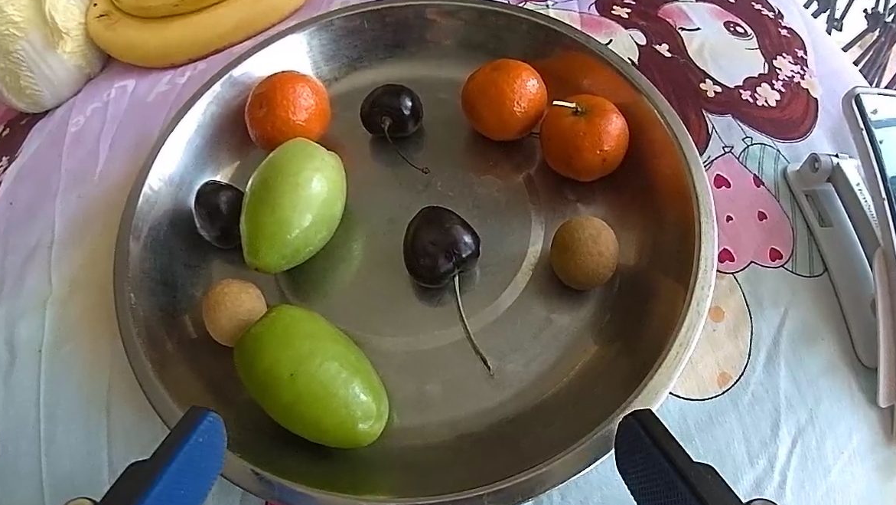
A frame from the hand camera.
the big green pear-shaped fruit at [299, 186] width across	1.5 in
